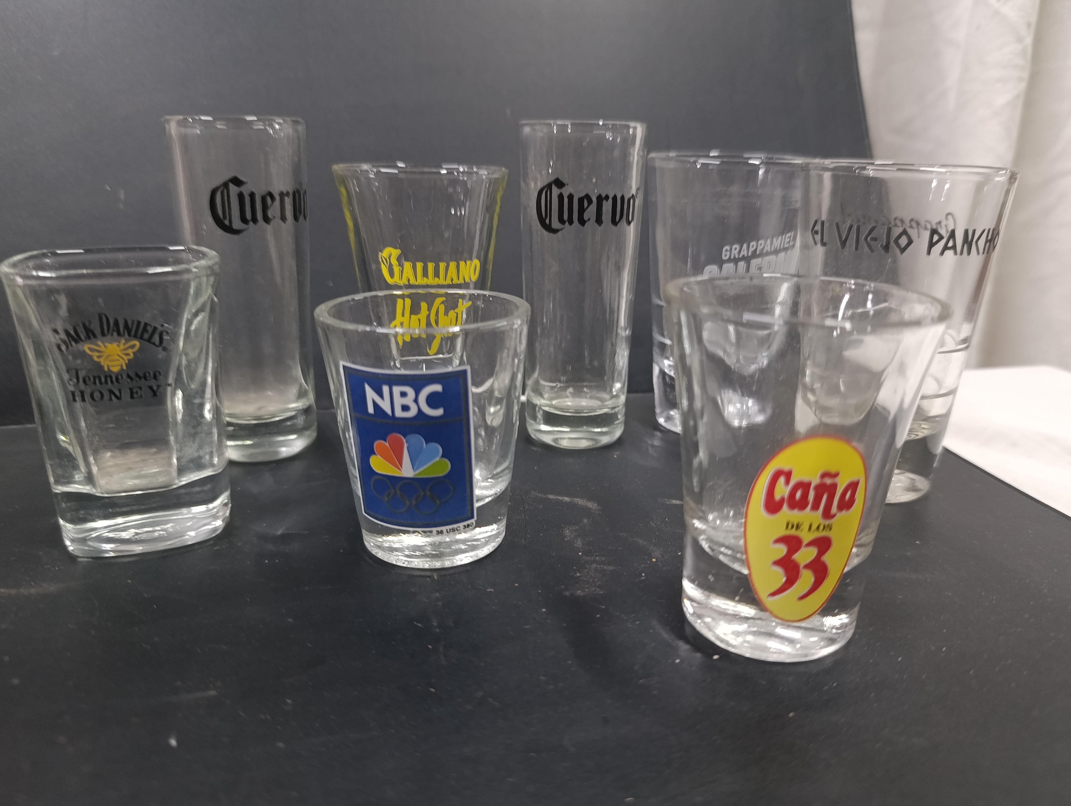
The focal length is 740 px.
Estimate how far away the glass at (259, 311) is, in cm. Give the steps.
Edges: (233, 116), (251, 462)
Real span ≈ 11.2 cm
Apparent span = √((251 − 233)² + (462 − 116)²) = 346 px
Distance from the camera = focal length × real span ÷ apparent span = 740 × 11.2 ÷ 346 = 24.0 cm
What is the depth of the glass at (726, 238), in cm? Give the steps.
Edges: (679, 151), (679, 432)
Real span ≈ 10.2 cm
Apparent span = 432 − 151 = 281 px
Distance from the camera = focal length × real span ÷ apparent span = 740 × 10.2 ÷ 281 = 26.9 cm
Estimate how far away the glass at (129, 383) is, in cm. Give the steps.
Edges: (115, 248), (115, 556)
Real span ≈ 8.0 cm
Apparent span = 556 − 248 = 308 px
Distance from the camera = focal length × real span ÷ apparent span = 740 × 8.0 ÷ 308 = 19.2 cm
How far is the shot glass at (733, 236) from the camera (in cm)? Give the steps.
Edges: (678, 150), (678, 433)
Real span ≈ 10.2 cm
Apparent span = 433 − 150 = 283 px
Distance from the camera = focal length × real span ÷ apparent span = 740 × 10.2 ÷ 283 = 26.7 cm
